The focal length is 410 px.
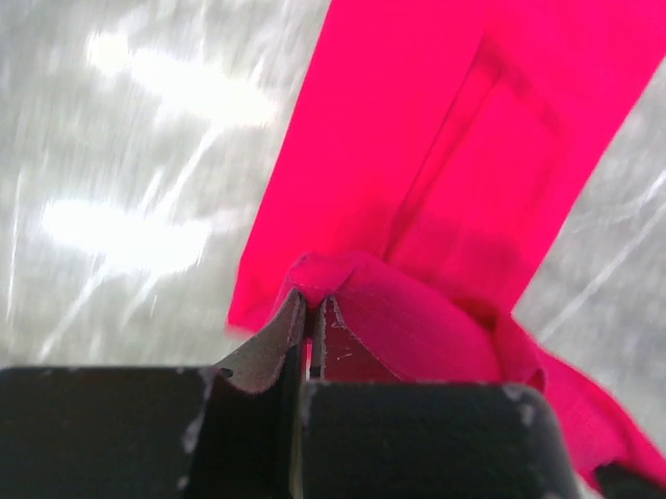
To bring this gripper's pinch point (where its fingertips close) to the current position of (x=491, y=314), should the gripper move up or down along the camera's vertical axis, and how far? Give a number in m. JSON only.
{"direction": "down", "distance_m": 0.029}

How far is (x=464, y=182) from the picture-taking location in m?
0.283

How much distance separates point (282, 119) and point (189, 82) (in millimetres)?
61

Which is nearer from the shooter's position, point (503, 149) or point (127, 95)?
point (127, 95)

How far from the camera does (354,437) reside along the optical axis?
3.1 cm

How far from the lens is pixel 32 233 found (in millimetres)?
262

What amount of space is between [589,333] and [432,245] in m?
0.167

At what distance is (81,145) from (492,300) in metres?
0.302

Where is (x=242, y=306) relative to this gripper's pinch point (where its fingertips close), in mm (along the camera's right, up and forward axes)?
(-57, -21, 140)

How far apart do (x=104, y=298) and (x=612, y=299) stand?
1.284ft

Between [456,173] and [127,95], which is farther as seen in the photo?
[456,173]

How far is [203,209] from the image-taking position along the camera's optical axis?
0.273m

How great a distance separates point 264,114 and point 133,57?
85 millimetres

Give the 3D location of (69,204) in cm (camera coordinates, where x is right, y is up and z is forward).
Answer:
(-16.9, 3.1, 26.1)

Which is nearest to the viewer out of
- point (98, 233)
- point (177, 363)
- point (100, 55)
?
point (100, 55)

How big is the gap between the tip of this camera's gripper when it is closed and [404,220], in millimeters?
153

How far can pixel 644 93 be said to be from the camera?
11.58 inches

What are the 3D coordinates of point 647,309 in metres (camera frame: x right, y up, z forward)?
(0.266, -0.048, 0.339)

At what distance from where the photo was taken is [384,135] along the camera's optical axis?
0.269 meters

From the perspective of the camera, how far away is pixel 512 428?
0.031m

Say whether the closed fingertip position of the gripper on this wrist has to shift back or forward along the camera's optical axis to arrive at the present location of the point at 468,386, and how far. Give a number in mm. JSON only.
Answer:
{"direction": "back", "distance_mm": 116}

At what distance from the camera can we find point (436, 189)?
283 mm

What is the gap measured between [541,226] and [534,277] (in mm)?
43

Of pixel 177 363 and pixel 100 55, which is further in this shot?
pixel 177 363

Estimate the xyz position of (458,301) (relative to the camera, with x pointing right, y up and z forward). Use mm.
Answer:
(94, -37, 302)

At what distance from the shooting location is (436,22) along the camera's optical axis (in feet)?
0.842

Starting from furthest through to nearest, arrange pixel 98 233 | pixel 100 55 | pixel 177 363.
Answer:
pixel 177 363
pixel 98 233
pixel 100 55
